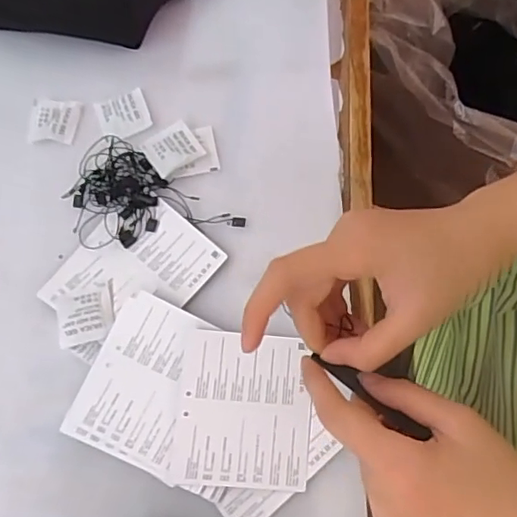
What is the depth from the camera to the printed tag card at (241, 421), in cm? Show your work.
Edge pixels: (237, 333), (238, 488)
Real size across the view ≈ 10.5 cm
Size in the image = √((238 − 237)² + (488 − 333)²) = 155 px
Focal length ≈ 560 px
Distance = focal length × real size / size in the image = 560 × 10.5 / 155 = 37.9 cm
